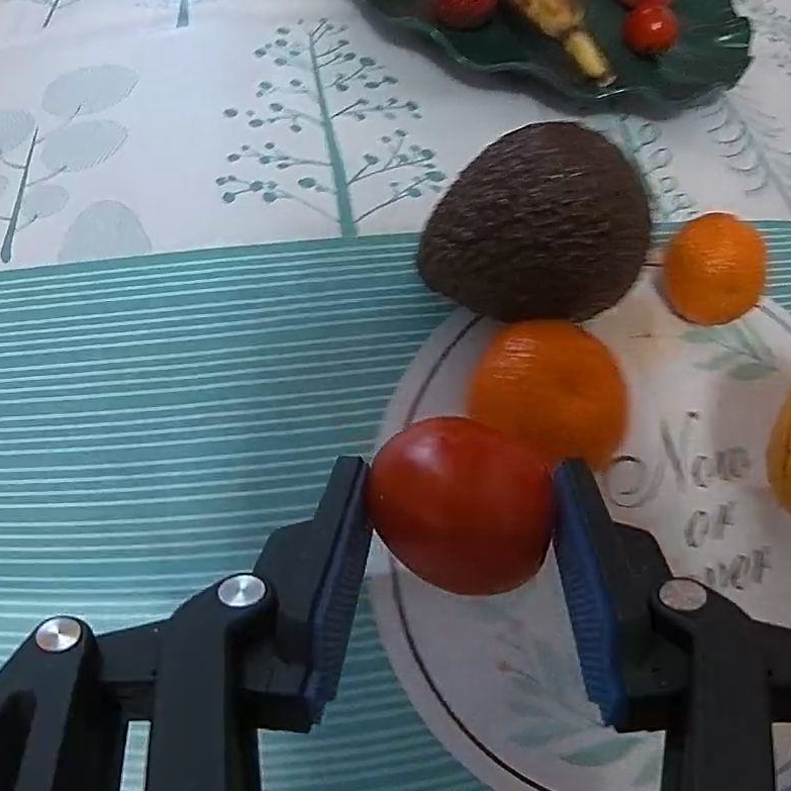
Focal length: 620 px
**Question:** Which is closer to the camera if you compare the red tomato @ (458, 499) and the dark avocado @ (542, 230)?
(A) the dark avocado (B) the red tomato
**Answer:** (B) the red tomato

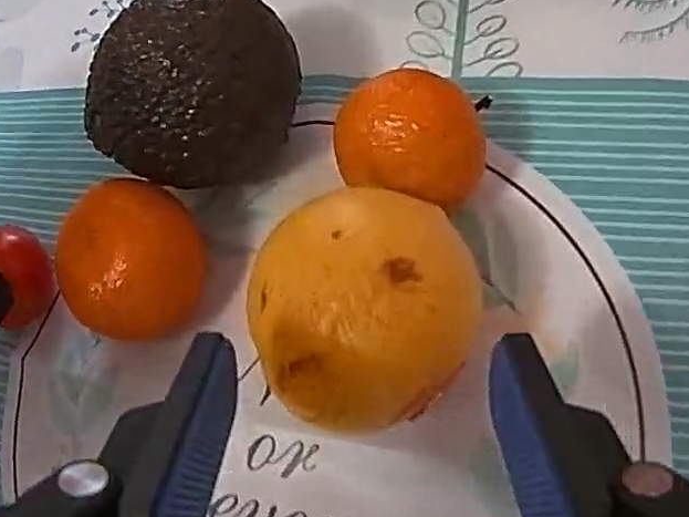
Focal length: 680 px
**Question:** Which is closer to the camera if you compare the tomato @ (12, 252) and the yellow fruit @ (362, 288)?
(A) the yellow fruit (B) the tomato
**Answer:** (A) the yellow fruit

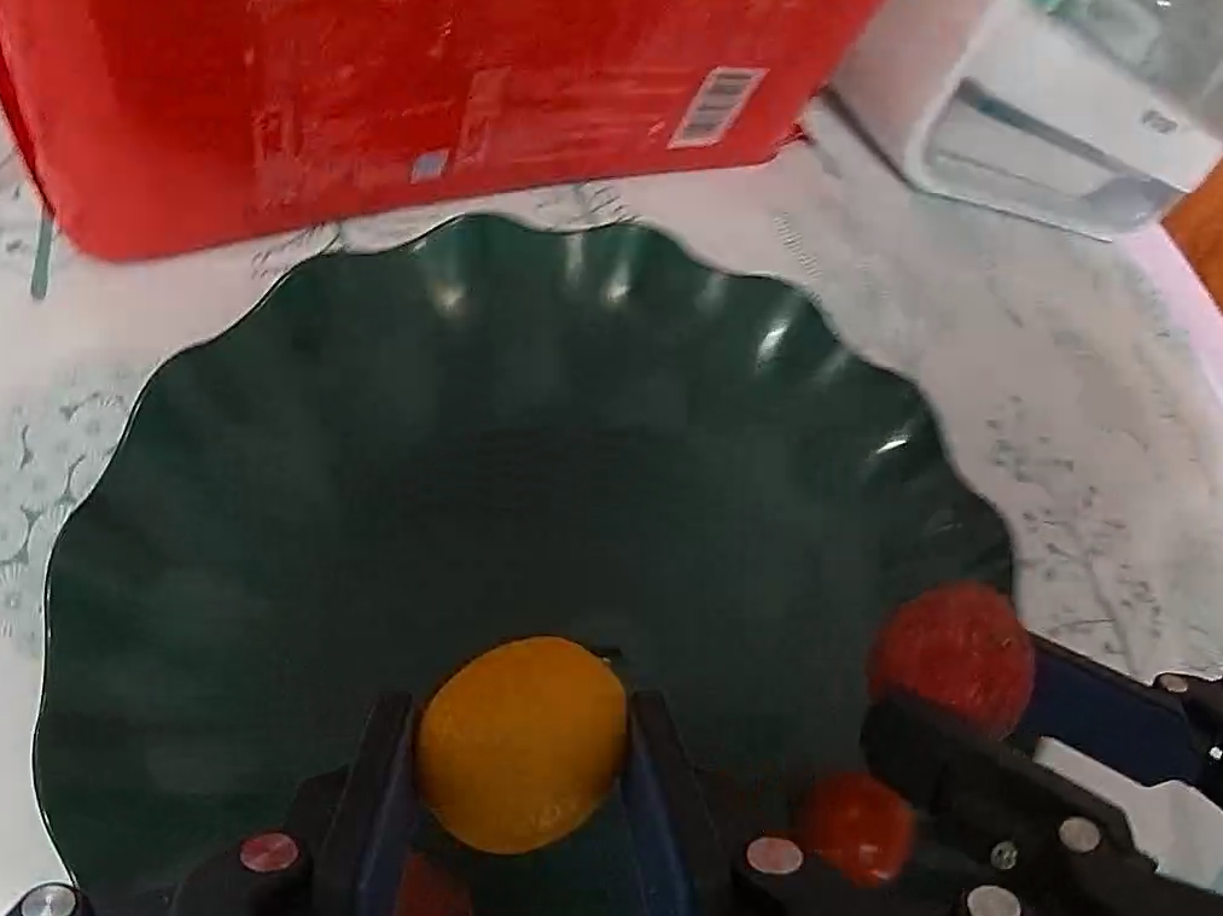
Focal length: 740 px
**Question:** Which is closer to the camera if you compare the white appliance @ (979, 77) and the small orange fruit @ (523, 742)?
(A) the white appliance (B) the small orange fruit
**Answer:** (B) the small orange fruit

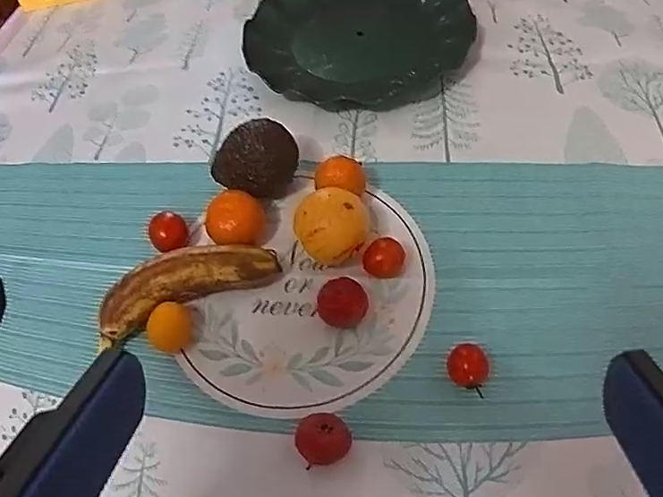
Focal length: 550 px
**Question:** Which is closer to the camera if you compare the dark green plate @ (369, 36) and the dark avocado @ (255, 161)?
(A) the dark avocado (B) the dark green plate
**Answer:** (A) the dark avocado

